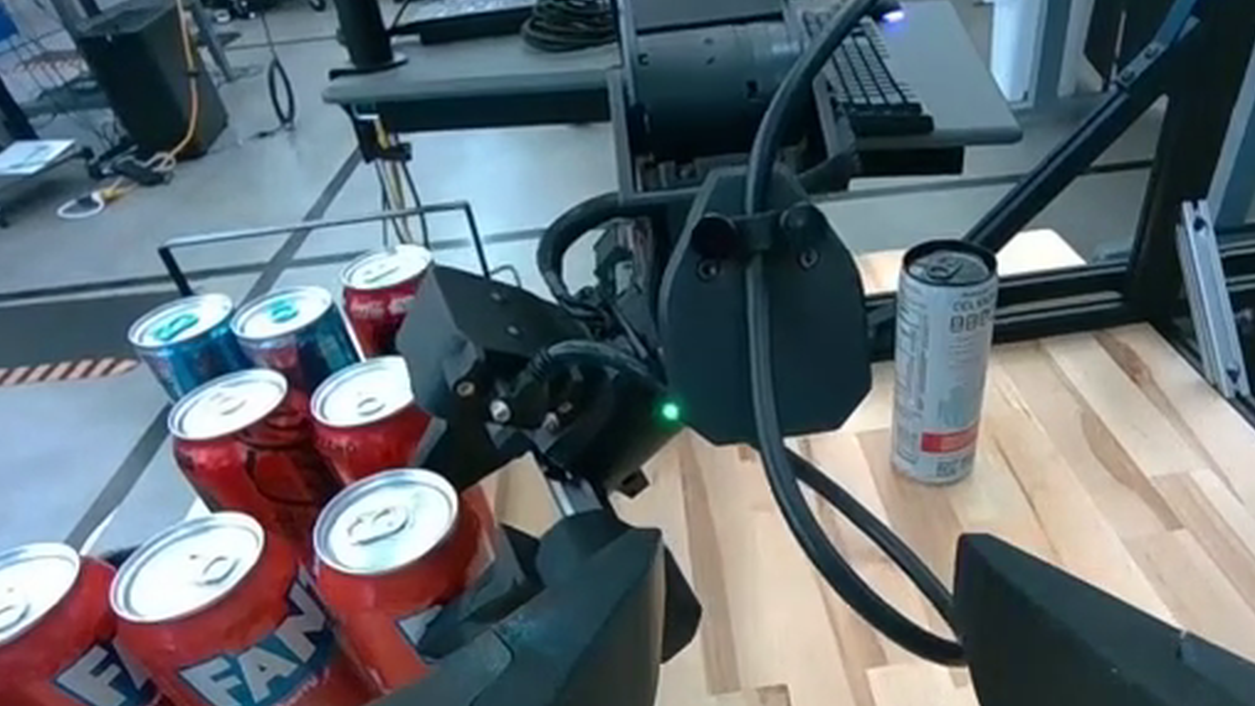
Which would the camera see as farther away: the red can located at (403, 556) or the shelved can located at (179, 334)? shelved can
Estimate, in the real 3D scene, the distance from the shelved can located at (179, 334) to the red can located at (403, 556). Measure in cm. 23.4
Is the red can located at (403, 556) small enough across to fit a 4 centimeters opening? Write 1 for yes and 0 for no. 0
